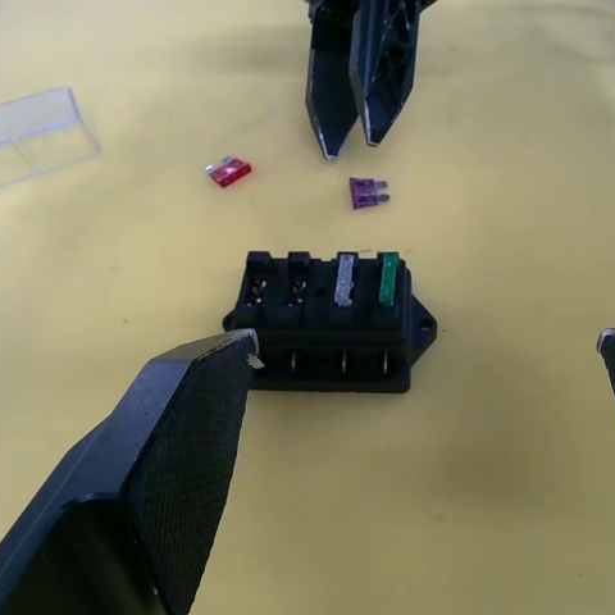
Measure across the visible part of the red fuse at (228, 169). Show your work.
Actual size: about 1.8 cm
Endpoints: (212, 179), (243, 161)
Size in pixels = sqrt((243 - 212)^2 + (179 - 161)^2) = 36 px
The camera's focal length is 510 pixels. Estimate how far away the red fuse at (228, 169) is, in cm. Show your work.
Depth = focal length * actual size / size in pixels = 510 * 1.8 / 36 = 25.5 cm
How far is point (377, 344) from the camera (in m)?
0.170
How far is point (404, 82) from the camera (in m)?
0.217
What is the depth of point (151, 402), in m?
0.067
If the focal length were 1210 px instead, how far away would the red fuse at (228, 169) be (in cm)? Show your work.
Depth = focal length * actual size / size in pixels = 1210 * 1.8 / 36 = 60.5 cm
